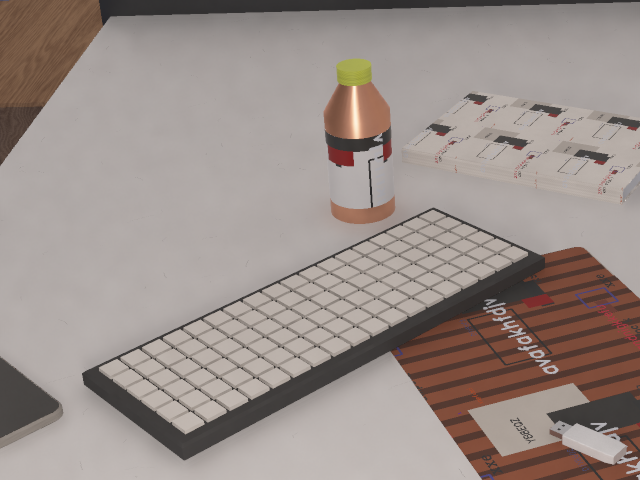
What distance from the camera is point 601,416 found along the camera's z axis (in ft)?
3.21

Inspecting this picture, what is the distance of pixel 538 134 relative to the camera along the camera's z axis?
1357 millimetres

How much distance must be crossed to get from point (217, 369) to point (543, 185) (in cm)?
39.9

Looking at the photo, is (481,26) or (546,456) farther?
(481,26)

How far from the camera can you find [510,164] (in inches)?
51.35

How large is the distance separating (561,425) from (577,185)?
355mm

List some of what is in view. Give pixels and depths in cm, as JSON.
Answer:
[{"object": "plug", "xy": [589, 442], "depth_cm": 94.2}]

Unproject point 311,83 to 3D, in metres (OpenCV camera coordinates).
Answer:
(-0.009, -0.170, 1.550)

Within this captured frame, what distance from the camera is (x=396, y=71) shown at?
1.56m

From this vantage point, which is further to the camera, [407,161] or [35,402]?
[407,161]

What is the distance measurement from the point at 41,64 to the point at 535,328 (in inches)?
42.72

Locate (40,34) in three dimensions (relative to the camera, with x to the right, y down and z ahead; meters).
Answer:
(-0.407, -0.299, 2.077)

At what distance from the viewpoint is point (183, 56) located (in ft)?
5.42

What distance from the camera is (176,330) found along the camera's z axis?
1092 millimetres

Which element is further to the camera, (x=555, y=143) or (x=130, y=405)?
(x=555, y=143)

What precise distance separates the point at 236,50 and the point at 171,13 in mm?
167

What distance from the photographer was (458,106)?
1.43 m

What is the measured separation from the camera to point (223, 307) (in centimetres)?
111.7
